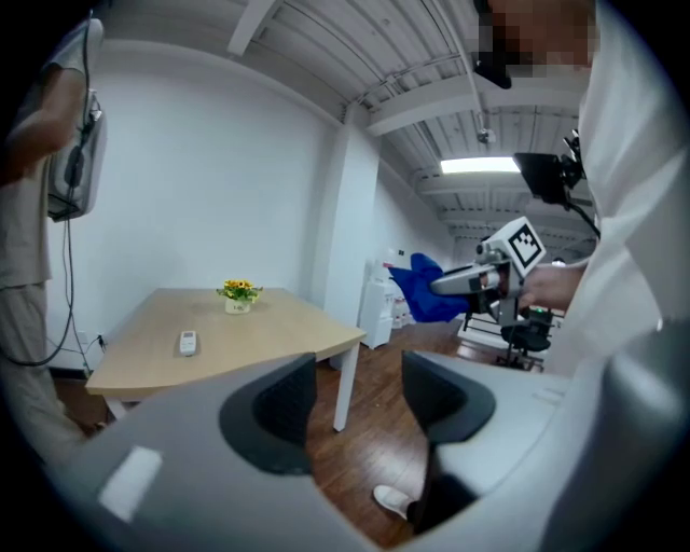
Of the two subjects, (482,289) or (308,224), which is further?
(308,224)

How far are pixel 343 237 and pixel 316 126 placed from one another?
45.09 inches

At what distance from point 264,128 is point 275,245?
965mm

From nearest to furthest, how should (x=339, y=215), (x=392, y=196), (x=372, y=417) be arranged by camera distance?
(x=372, y=417) → (x=339, y=215) → (x=392, y=196)

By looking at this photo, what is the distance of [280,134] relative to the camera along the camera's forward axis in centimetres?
105.5

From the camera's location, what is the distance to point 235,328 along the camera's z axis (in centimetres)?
50.7

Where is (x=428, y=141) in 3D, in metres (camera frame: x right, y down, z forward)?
(1.002, -1.606, 1.558)

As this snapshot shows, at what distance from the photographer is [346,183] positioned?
4.286 ft

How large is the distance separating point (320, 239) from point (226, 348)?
3.753 ft

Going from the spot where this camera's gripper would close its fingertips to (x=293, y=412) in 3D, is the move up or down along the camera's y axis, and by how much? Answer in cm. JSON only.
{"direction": "down", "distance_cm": 2.7}

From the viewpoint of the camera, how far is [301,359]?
9.5cm

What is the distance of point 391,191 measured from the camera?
2122 mm

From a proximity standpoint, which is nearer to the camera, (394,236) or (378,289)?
(378,289)

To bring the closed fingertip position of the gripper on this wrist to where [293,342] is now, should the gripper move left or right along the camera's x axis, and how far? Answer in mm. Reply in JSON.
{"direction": "left", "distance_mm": 181}

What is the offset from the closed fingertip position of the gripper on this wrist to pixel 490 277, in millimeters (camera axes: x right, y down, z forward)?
(203, -46, 85)

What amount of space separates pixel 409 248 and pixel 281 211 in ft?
6.687

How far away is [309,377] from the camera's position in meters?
0.095

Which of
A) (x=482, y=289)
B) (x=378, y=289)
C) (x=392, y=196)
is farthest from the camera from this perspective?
(x=392, y=196)

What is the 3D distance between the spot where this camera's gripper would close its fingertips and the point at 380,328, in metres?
1.665

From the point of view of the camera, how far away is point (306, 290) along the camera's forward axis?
1453 mm

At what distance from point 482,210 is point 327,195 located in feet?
11.227

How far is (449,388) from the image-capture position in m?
0.063

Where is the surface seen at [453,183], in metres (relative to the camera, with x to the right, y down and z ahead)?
(1.674, -1.396, 2.112)

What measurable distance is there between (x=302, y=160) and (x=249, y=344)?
4.753 feet

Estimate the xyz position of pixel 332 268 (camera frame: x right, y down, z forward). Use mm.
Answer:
(-117, -28, 1332)

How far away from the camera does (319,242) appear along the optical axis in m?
1.406

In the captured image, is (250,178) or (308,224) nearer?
(250,178)
